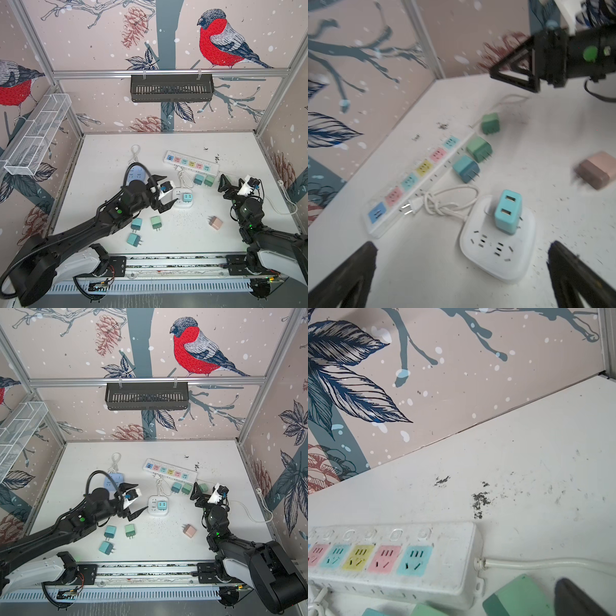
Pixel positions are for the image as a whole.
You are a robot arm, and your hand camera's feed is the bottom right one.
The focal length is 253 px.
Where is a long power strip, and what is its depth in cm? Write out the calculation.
Location: (381, 560)
Endpoints: (377, 525), (379, 597)
Apparent size = √((379 − 377)² + (597 − 525)²) = 72 px
Real size ≈ 8.5 cm
Distance = focal length × real size / apparent size = 253 × 8.5 / 72 = 29.9 cm
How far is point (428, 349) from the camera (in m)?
0.52
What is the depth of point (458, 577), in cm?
23.2
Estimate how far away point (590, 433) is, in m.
0.36
